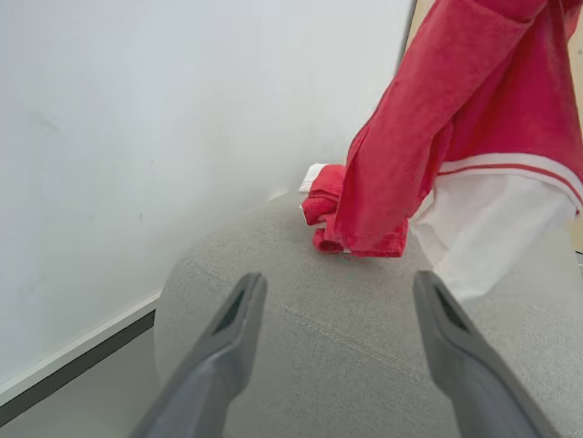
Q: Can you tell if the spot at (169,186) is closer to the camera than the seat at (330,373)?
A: No.
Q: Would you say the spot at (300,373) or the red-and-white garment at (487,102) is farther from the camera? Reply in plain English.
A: Between the spot at (300,373) and the red-and-white garment at (487,102), the more distant from the lens is the spot at (300,373).
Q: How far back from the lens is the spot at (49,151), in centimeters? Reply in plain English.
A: The picture puts the spot at (49,151) at a depth of 53 centimetres.
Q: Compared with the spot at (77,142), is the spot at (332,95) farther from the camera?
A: Yes.
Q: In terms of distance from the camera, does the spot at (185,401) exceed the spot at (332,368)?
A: No.
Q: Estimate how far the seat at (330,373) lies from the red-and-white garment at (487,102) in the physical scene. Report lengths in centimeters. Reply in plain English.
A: The vector from the red-and-white garment at (487,102) to the seat at (330,373) has a length of 30 centimetres.
